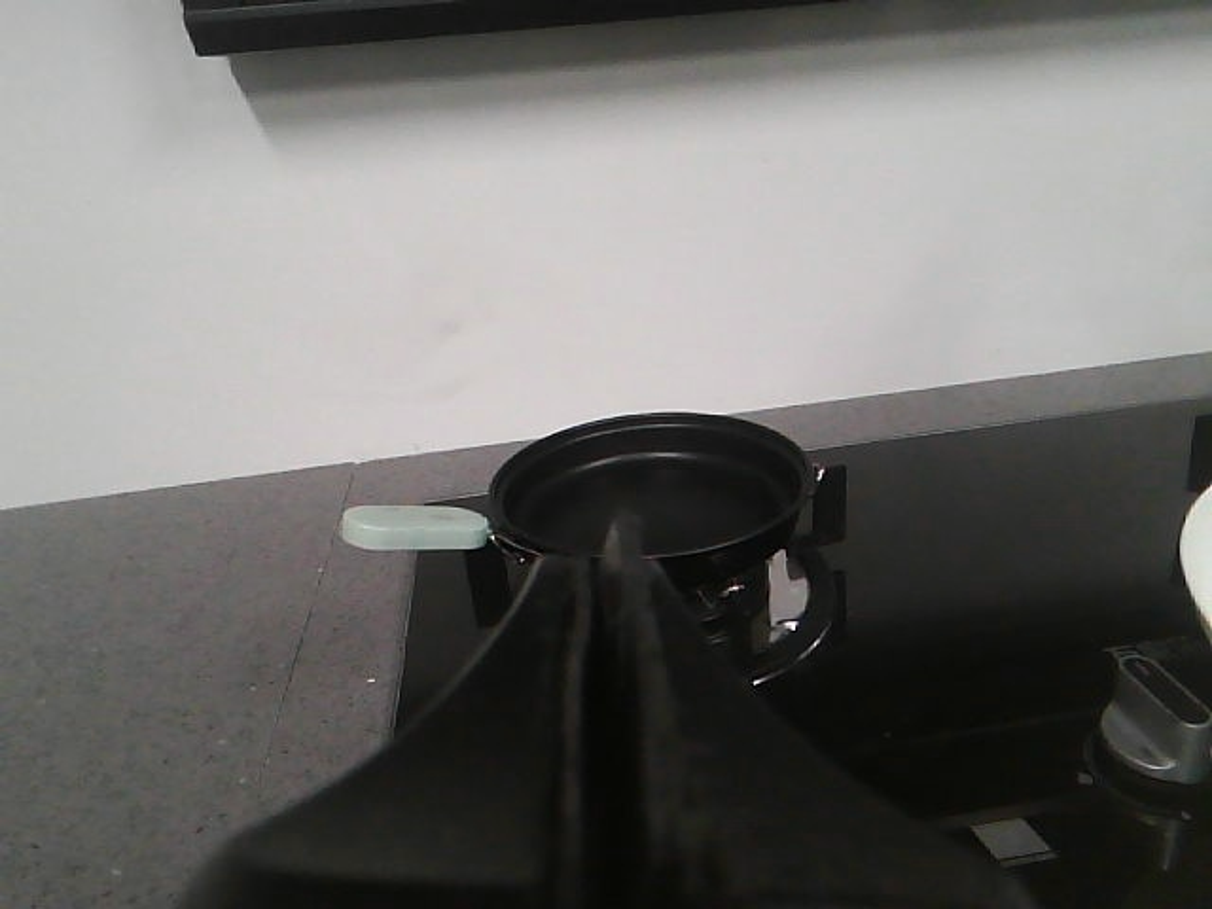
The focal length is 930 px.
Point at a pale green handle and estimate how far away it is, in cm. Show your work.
Location: (385, 529)
Endpoints: (339, 528), (487, 528)
Apparent size = 487 - 339 = 148 px
Real size ≈ 6.3 cm
Depth = focal length · real size / apparent size = 930 · 6.3 / 148 = 39.6 cm
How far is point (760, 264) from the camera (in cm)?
74.1
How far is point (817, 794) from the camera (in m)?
0.07
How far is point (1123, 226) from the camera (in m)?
0.77
